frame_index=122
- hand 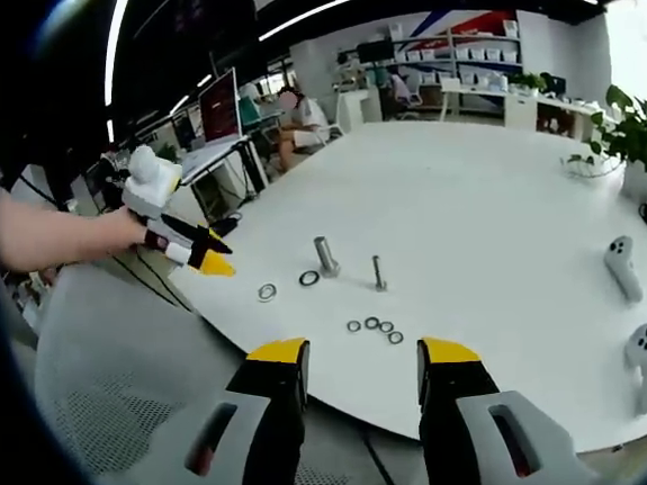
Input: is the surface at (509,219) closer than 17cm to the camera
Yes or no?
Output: no
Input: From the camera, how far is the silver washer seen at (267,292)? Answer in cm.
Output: 39.4cm
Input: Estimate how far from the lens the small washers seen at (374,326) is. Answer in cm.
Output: 28.8cm
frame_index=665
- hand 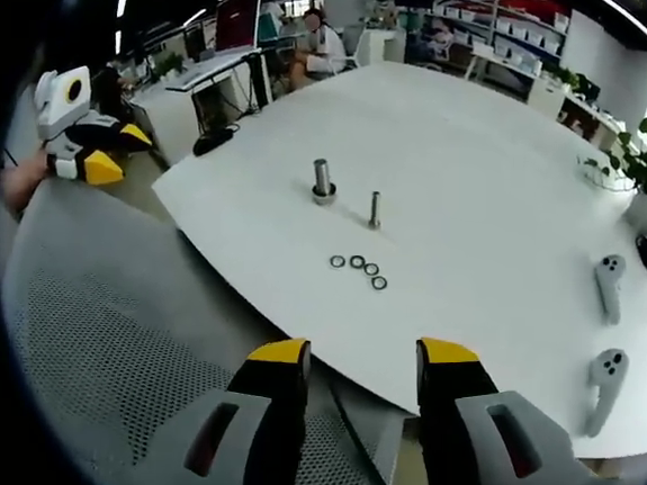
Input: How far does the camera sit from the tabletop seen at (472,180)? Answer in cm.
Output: 35.3cm
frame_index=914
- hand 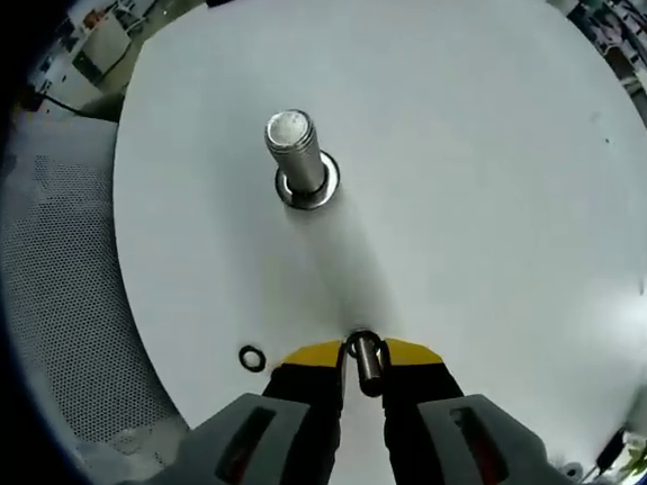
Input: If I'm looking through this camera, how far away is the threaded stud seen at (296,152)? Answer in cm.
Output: 8.6cm
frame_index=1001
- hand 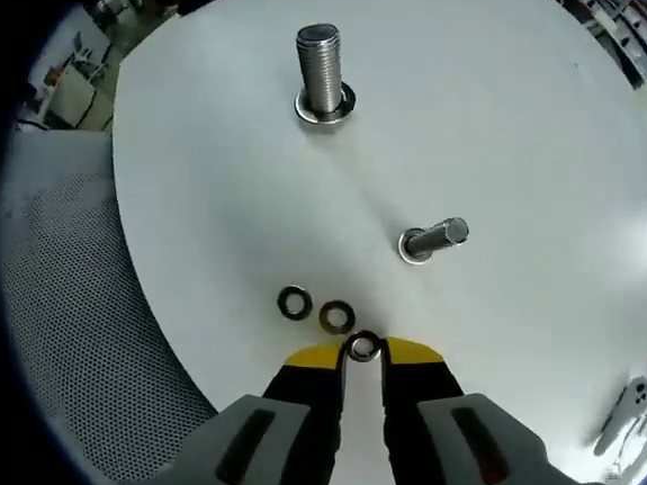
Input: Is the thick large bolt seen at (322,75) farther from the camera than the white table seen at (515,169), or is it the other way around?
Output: the white table
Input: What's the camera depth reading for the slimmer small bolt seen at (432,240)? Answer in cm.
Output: 9.0cm
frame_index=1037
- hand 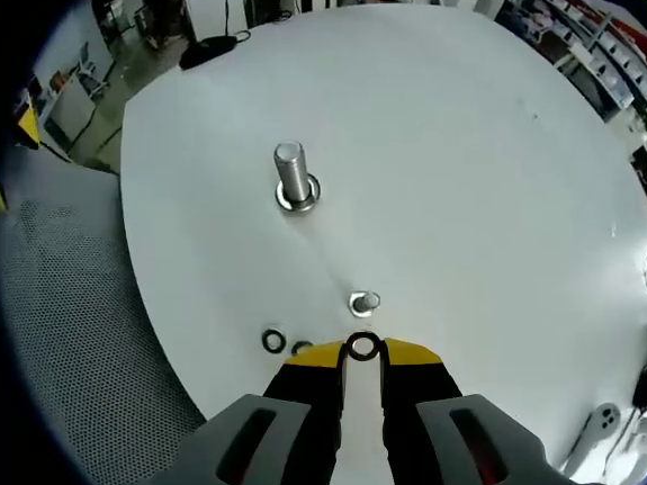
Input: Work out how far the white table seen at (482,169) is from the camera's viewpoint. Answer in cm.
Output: 20.9cm
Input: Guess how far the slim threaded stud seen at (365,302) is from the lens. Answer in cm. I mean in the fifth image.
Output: 17.6cm
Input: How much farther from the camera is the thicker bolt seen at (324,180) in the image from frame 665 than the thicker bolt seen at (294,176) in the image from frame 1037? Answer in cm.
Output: 17.1cm
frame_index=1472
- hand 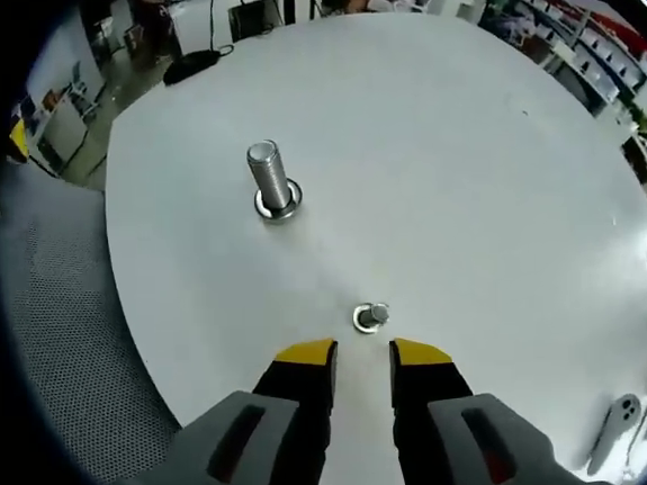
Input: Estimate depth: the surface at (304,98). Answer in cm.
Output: 24.2cm
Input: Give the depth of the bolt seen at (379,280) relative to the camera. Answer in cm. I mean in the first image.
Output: 32.3cm
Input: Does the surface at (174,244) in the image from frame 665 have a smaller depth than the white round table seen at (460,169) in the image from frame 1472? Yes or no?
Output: no
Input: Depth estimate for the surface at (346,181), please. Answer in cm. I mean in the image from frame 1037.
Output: 20.7cm
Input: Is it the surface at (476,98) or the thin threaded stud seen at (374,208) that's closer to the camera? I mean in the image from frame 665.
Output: the thin threaded stud seen at (374,208)
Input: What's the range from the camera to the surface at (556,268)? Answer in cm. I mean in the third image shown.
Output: 12.4cm
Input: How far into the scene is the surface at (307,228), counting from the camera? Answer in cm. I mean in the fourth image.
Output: 13.5cm
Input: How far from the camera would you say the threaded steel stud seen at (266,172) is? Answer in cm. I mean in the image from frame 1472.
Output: 13.4cm
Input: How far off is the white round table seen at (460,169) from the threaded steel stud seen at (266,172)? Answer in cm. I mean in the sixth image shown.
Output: 18.5cm
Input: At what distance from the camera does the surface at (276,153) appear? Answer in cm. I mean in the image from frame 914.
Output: 8.7cm
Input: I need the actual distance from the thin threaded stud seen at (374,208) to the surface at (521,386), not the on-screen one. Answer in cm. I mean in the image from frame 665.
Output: 29.1cm
